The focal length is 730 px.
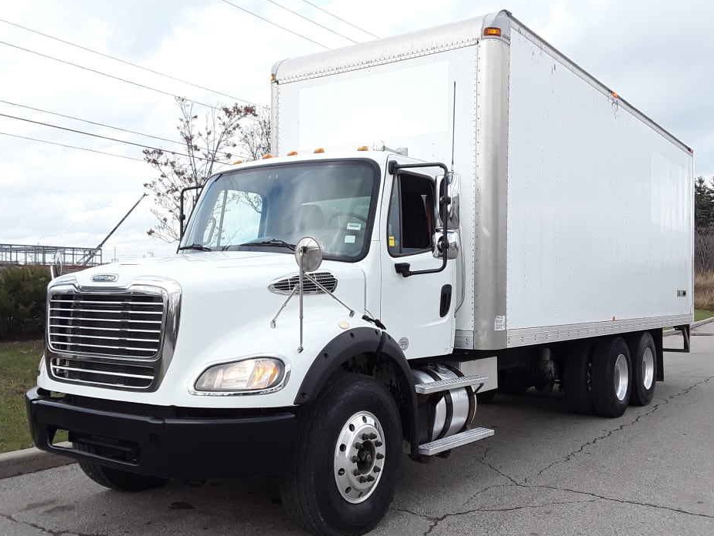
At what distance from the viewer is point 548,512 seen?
516cm

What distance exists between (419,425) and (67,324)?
2.59 m

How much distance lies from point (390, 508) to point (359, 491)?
0.73 m

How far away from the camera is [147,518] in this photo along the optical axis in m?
5.01

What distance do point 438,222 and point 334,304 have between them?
1.25 metres

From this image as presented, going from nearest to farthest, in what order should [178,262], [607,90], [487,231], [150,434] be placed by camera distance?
[150,434] < [178,262] < [487,231] < [607,90]

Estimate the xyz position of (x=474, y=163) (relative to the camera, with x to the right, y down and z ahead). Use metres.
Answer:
(0.97, -0.86, 6.02)

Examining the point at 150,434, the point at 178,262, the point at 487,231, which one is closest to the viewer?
the point at 150,434

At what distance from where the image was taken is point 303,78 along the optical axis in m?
7.11

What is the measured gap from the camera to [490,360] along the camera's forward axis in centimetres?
653

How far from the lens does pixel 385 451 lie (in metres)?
4.80

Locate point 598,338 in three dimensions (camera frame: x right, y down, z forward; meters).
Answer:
(2.95, 0.86, 8.89)

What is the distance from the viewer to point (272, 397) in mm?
4038

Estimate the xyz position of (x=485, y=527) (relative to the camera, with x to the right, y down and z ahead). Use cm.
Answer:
(85, 173, 484)

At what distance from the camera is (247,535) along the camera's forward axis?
465 cm

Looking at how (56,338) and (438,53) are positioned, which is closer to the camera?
(56,338)

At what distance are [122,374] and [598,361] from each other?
6117 millimetres

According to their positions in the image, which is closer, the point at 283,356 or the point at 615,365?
the point at 283,356

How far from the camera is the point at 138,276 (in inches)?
168

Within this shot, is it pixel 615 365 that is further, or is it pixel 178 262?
pixel 615 365

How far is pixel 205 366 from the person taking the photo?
406 centimetres

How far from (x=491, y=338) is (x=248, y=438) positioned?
2.69 m

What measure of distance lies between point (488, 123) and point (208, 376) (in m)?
3.25
